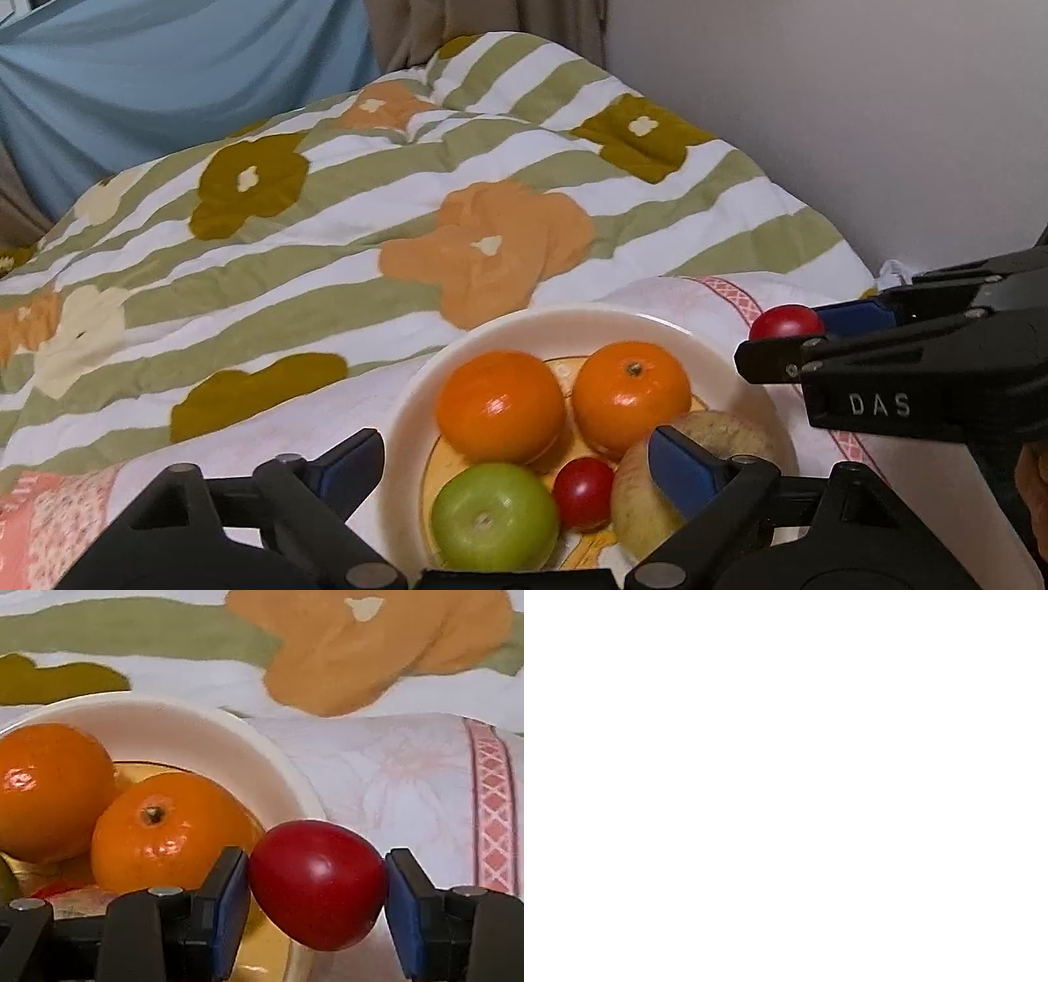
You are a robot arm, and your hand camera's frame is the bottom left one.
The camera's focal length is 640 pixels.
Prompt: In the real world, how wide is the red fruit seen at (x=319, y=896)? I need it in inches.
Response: I'd put it at 1.2 inches.

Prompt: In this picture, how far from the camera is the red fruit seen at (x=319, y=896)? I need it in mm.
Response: Roughly 128 millimeters from the viewpoint.

